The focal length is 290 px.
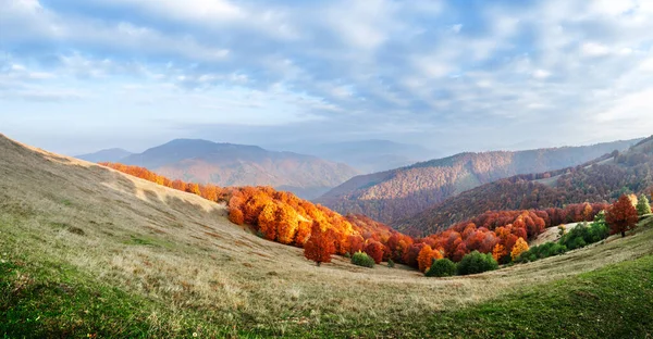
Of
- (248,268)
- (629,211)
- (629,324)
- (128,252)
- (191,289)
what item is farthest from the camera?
(629,211)

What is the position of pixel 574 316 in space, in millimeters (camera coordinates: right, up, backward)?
(12446, -7413, -14547)

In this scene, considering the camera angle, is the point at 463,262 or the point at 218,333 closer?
the point at 218,333

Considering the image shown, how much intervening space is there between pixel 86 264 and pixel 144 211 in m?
50.8

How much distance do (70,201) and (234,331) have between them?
52.3 m

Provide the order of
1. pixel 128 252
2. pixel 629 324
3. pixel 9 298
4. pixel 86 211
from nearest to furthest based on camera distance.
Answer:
pixel 9 298 < pixel 629 324 < pixel 128 252 < pixel 86 211

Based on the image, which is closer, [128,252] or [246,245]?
[128,252]

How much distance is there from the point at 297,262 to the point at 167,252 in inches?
1244

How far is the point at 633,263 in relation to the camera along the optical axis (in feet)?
81.1

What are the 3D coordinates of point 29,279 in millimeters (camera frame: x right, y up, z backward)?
(-10376, -3865, -10125)

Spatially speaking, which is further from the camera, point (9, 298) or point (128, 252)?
point (128, 252)

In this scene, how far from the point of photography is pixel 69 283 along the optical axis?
11.7 m

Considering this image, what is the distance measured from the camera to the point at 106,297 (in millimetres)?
11547

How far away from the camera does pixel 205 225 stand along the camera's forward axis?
74750 mm

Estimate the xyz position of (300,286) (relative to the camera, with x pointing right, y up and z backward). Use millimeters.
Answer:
(-2430, -11118, -27500)

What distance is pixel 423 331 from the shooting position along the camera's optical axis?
13.3 m

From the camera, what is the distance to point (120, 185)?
79.5 meters

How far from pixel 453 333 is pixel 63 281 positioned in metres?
16.6

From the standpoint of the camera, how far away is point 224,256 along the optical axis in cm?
4228

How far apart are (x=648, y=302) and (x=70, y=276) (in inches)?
1162

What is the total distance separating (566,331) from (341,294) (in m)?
15.4

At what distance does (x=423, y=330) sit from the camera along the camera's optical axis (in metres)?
13.4

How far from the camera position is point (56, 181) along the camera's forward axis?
182 ft
